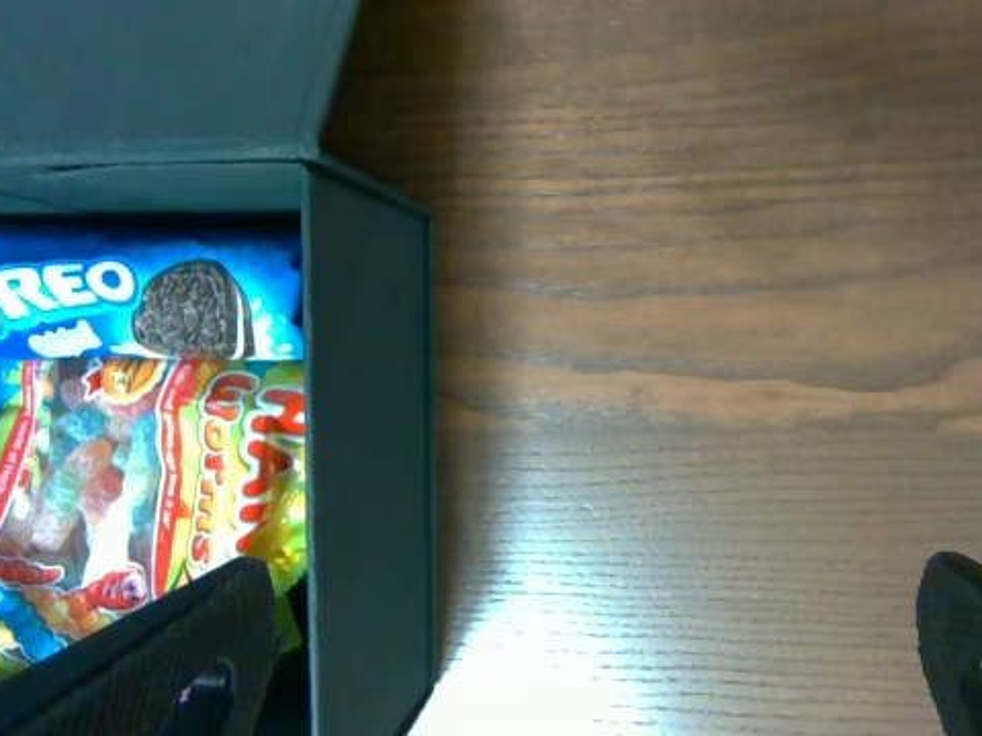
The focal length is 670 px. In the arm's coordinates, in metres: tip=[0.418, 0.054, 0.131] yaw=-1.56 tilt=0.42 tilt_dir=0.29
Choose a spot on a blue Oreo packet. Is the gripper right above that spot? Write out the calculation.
Blue Oreo packet: pixel (54, 293)
Going straight down, the gripper lands at: (638, 453)
Offset right in the picture ≈ -0.187 m
Offset up in the picture ≈ 0.055 m
Picture right, in the arm's axes = (cos(yaw), sin(yaw)) = (cos(-1.56), sin(-1.56)) = (0.011, -1.000)
Picture up, in the arm's axes = (-sin(yaw), cos(yaw)) = (1.000, 0.011)
Move = offset right × picture right + offset up × picture up = -0.187 × (0.011, -1.000) + 0.055 × (1.000, 0.011) = (0.053, 0.188) m
Goal = tip + move = (0.418, 0.054) + (0.053, 0.188) = (0.471, 0.242) m
Length of the move = √(0.053² + 0.188²) = 0.195 m
Lined up (within 0.02 m)? 0.195 ≥ 0.02, so no
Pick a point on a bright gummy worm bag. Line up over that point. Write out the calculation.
Bright gummy worm bag: pixel (123, 461)
Going straight down, the gripper lands at: (638, 453)
Offset right in the picture ≈ -0.180 m
Offset up in the picture ≈ -0.003 m
Picture right, in the arm's axes = (cos(yaw), sin(yaw)) = (cos(-1.56), sin(-1.56)) = (0.011, -1.000)
Picture up, in the arm's axes = (-sin(yaw), cos(yaw)) = (1.000, 0.011)
Move = offset right × picture right + offset up × picture up = -0.180 × (0.011, -1.000) + (-0.003) × (1.000, 0.011) = (-0.005, 0.180) m
Goal = tip + move = (0.418, 0.054) + (-0.005, 0.180) = (0.413, 0.234) m
Length of the move = √((-0.005)² + 0.180²) = 0.180 m
Lined up before moving (within 0.02 m)? 0.180 ≥ 0.02, so no
